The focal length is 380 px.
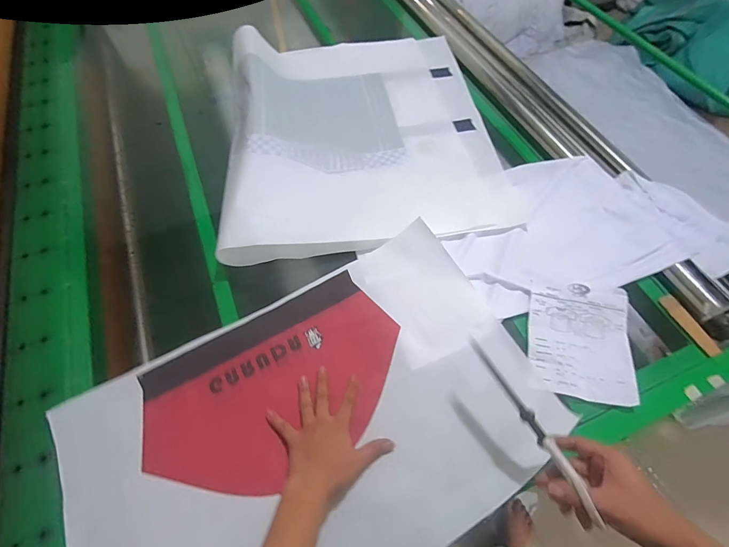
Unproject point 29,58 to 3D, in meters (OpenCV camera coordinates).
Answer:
(-0.907, -0.582, 1.018)

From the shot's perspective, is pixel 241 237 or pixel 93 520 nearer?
pixel 93 520

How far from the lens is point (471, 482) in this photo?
0.53 meters

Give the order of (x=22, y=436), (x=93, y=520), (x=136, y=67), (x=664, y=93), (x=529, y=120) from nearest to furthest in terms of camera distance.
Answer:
(x=93, y=520)
(x=22, y=436)
(x=529, y=120)
(x=136, y=67)
(x=664, y=93)

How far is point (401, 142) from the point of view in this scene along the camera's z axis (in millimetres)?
853

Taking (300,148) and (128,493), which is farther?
(300,148)

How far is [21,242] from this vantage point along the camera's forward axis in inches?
29.09

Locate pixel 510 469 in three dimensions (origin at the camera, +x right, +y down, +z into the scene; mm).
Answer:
(205, 274, 526)

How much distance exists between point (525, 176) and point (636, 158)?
81.26 inches

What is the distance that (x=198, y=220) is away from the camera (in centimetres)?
76.4

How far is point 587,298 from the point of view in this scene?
64.7 centimetres

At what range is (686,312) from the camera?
644mm

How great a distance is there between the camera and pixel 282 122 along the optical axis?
79.7 cm

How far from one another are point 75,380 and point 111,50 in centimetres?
135.7

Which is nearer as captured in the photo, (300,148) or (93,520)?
(93,520)

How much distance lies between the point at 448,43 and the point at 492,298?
0.78 metres

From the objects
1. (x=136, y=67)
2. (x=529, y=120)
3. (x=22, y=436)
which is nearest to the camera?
(x=22, y=436)

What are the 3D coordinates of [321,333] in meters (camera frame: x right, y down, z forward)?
(-0.074, 0.101, 0.639)

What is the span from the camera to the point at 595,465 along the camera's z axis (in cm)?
44.1

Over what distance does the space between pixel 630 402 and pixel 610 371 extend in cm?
5.1

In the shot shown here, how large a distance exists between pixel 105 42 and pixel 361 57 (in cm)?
104.1

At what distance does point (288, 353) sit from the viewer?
24.40 inches

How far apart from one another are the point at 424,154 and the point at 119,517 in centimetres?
82.3
